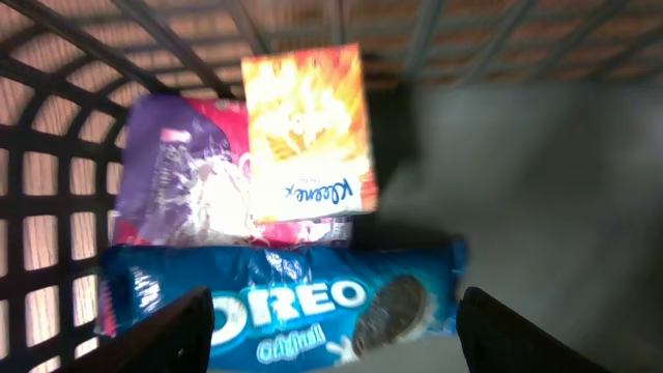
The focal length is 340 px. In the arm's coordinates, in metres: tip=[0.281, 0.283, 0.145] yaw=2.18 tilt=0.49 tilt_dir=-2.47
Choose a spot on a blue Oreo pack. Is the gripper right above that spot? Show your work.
Blue Oreo pack: pixel (316, 304)
Going straight down, the gripper lands at: (336, 262)
Gap right in the image ≈ -0.010 m
Gap up in the image ≈ -0.019 m
Image right, in the arm's axes = (cos(yaw), sin(yaw)) = (cos(2.18), sin(2.18)) = (-0.572, 0.820)
Image up, in the arm's axes = (-sin(yaw), cos(yaw)) = (-0.820, -0.572)
Move = gap right · image right + gap up · image up = -0.010 · (-0.572, 0.820) + (-0.019) · (-0.820, -0.572) = (0.021, 0.003) m
Goal = tip + move = (0.281, 0.283) + (0.021, 0.003) = (0.302, 0.286) m
Distance to move = √(0.021² + 0.003²) = 0.021 m
Lined up (within 0.02 m)? 0.021 ≥ 0.02, so no
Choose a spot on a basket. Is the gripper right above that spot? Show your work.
Basket: pixel (93, 52)
Going straight down, the gripper lands at: (336, 262)
Gap right in the image ≈ -0.105 m
Gap up in the image ≈ 0.093 m
Image right, in the arm's axes = (cos(yaw), sin(yaw)) = (cos(2.18), sin(2.18)) = (-0.572, 0.820)
Image up, in the arm's axes = (-sin(yaw), cos(yaw)) = (-0.820, -0.572)
Move = gap right · image right + gap up · image up = -0.105 · (-0.572, 0.820) + 0.093 · (-0.820, -0.572) = (-0.016, -0.139) m
Goal = tip + move = (0.281, 0.283) + (-0.016, -0.139) = (0.265, 0.144) m
Distance to move = √((-0.016)² + (-0.139)²) = 0.140 m
Lined up (within 0.02 m)? 0.140 ≥ 0.02, so no
